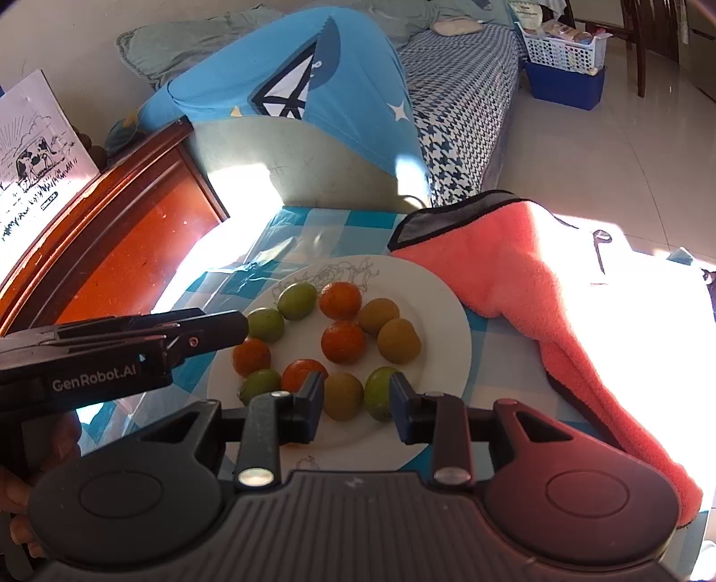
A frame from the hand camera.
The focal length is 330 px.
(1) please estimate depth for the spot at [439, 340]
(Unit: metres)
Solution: 0.219 metres
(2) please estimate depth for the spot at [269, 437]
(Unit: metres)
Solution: 0.071 metres
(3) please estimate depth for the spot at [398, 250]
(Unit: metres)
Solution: 0.300 metres
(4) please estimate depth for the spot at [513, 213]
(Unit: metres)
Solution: 0.244 metres
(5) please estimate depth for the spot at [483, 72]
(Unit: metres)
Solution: 0.650 metres
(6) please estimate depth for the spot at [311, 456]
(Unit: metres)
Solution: 0.190 metres
